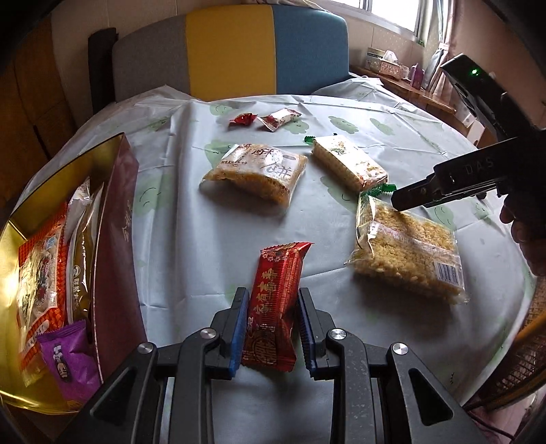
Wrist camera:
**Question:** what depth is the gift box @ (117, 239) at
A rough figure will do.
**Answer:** About 12 cm.

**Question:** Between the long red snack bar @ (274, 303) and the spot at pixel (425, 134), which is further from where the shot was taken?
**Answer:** The spot at pixel (425, 134).

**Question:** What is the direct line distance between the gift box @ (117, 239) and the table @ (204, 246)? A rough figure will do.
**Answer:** About 6 cm.

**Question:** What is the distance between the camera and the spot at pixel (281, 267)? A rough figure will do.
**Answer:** About 12 cm.

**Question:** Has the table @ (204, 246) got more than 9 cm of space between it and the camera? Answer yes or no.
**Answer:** Yes.

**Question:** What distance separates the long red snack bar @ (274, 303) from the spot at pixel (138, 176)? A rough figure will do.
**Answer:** About 21 cm.

